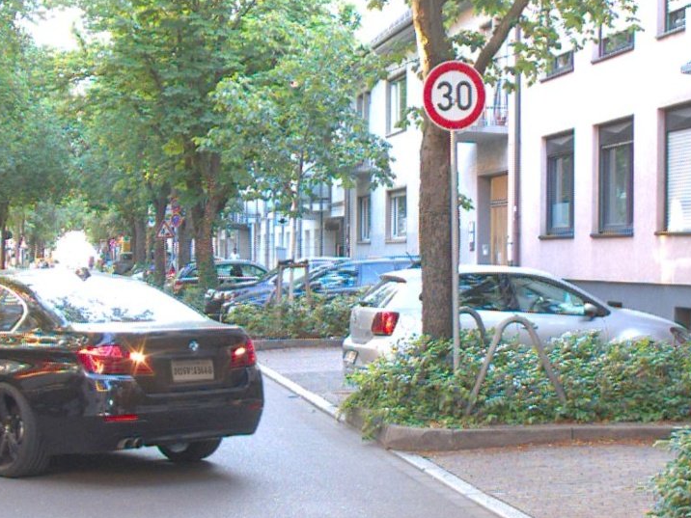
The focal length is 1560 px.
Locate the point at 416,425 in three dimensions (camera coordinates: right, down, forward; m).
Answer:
(0.60, 1.35, 13.20)

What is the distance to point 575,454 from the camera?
12647 mm

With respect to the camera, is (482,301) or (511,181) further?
(511,181)

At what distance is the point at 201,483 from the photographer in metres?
10.8

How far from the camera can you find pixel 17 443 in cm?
1082

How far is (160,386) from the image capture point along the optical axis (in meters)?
10.7

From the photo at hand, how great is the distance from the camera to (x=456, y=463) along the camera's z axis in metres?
12.3

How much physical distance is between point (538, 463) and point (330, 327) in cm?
1558

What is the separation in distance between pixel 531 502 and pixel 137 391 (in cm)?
275

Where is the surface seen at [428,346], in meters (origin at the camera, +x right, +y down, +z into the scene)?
(0.77, 0.78, 14.57)

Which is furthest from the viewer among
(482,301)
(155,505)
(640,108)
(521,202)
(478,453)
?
(521,202)

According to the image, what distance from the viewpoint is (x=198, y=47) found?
39117 mm

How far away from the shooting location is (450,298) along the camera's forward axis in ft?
47.9

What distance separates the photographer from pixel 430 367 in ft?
46.4

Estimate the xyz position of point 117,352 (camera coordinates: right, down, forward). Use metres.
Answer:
(-1.57, 0.61, 10.69)

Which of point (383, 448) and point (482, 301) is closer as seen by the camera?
point (383, 448)

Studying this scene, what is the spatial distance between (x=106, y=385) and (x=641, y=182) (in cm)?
1700

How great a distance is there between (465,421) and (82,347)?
4.06 metres

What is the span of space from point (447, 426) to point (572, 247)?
55.3 feet

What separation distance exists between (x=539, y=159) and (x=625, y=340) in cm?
1663

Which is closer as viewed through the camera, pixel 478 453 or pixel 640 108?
pixel 478 453

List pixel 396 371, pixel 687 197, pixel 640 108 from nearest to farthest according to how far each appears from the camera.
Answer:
pixel 396 371, pixel 687 197, pixel 640 108

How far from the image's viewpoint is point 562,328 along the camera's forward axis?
55.3 feet
